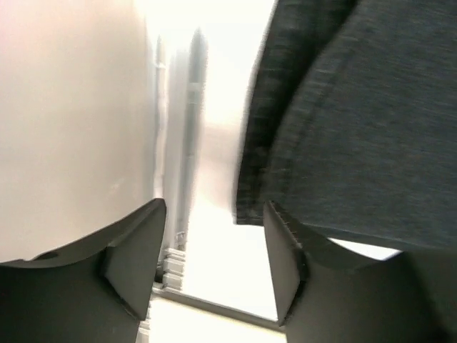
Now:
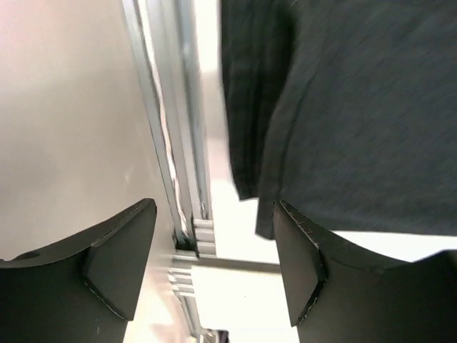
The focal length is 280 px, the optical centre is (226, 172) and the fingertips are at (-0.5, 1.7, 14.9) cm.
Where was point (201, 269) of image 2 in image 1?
[163, 303]
